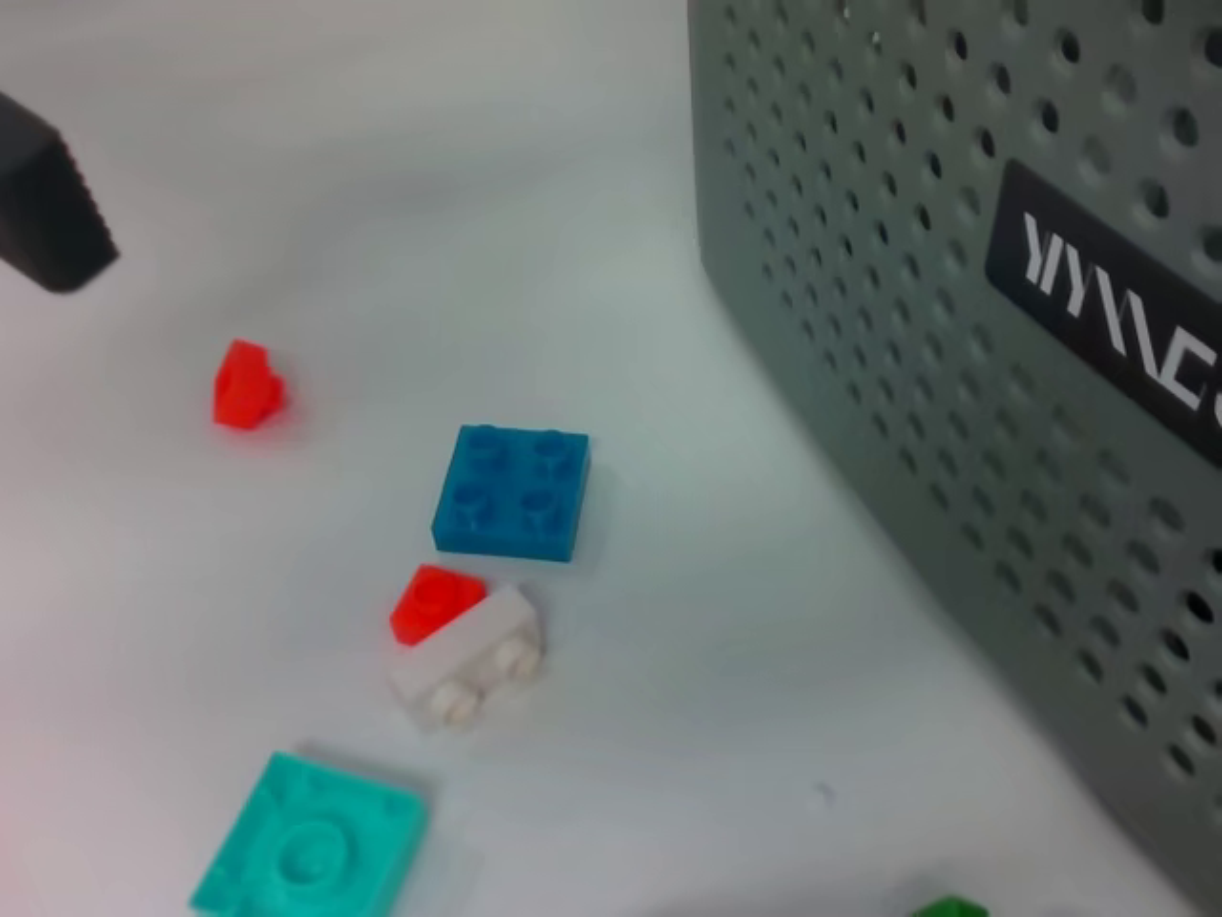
Quick check: the blue block at pixel (516, 482) wider than 0.7 inches? True or false?
=> true
Width of the white block at pixel (443, 677) please.
=> 0.7 inches
Can you estimate how long the white block at pixel (443, 677) is?
=> 1.2 inches
In this image, is the small red block at pixel (440, 593) narrower than 0.3 inches? True or false?
=> false
